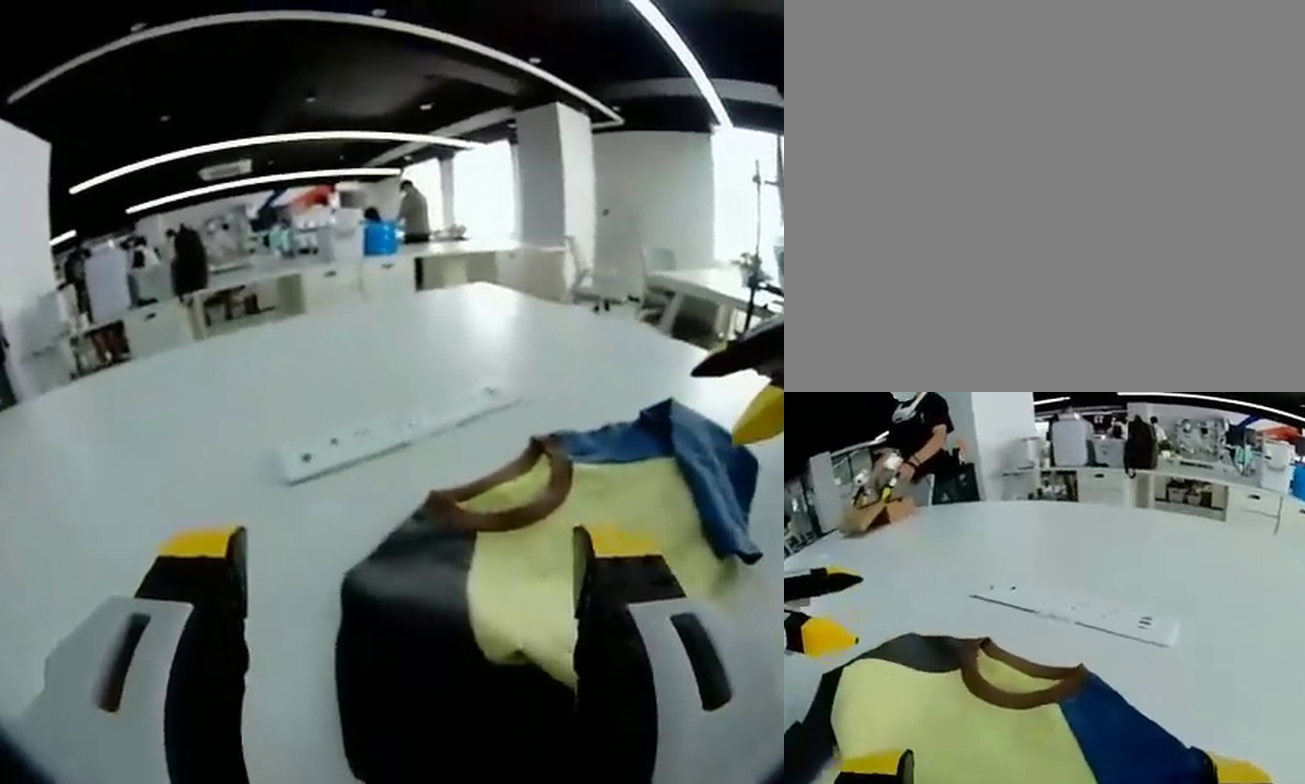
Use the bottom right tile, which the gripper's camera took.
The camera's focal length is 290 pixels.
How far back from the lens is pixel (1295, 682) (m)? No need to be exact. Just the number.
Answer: 0.21
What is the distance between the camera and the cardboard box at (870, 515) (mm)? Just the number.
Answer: 1033
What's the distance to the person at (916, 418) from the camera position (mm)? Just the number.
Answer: 1155
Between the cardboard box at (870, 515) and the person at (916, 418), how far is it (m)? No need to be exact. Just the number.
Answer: 0.56
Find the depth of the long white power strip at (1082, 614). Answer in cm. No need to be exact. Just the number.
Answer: 36
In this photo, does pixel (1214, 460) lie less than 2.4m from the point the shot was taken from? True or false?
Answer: False
